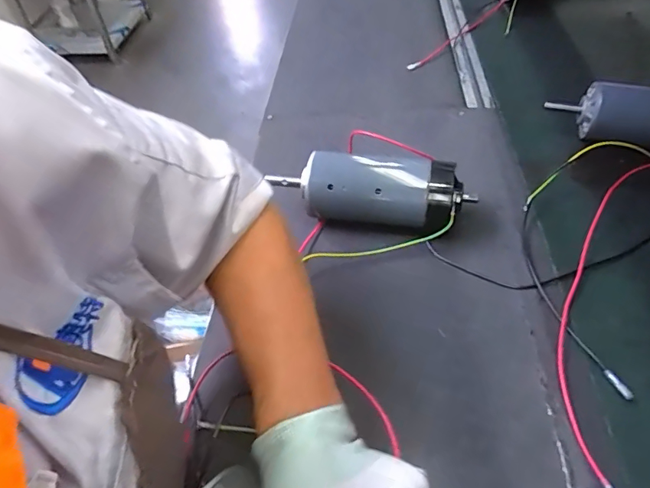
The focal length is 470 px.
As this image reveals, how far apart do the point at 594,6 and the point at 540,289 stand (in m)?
0.767

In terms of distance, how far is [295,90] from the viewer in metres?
0.792

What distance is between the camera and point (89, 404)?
0.203 metres

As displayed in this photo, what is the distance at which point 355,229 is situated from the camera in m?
0.533

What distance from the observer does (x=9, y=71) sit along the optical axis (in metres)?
0.185

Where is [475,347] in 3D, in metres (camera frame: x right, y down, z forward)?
(0.139, 0.094, 0.426)

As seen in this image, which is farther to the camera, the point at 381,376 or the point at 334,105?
the point at 334,105

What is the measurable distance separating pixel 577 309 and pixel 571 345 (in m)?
0.042

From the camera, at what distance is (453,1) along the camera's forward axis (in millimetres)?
974

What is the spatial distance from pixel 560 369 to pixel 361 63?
0.660 m

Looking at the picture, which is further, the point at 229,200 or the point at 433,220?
the point at 433,220

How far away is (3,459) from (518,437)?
346 millimetres

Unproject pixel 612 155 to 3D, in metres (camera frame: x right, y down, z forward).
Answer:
(0.392, -0.120, 0.607)

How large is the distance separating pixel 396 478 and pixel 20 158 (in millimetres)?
228

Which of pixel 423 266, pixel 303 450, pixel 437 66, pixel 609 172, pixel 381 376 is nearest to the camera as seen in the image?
pixel 303 450

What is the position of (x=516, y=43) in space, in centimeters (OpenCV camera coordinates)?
(36.8, -38.4, 85.7)

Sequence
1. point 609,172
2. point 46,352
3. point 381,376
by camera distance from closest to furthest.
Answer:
point 46,352 < point 381,376 < point 609,172

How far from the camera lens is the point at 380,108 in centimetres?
70.0

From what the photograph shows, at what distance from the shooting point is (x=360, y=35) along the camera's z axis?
1.005 meters

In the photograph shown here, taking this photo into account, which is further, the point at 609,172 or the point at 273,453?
the point at 609,172

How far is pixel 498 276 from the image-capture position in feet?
1.553

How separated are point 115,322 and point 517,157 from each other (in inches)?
21.44

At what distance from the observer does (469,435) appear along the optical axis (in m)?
0.378
